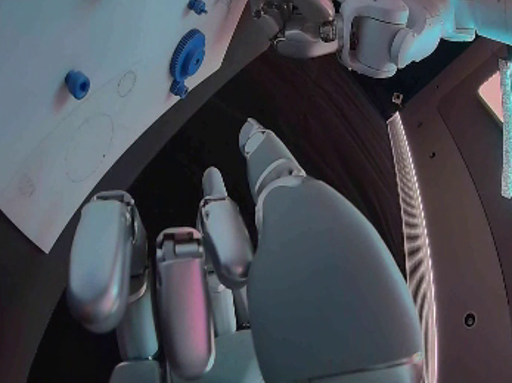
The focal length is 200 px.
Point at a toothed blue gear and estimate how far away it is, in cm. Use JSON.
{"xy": [188, 56], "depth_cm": 20.4}
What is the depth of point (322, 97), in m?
1.456
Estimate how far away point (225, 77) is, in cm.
45.3
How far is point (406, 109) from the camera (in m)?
2.357
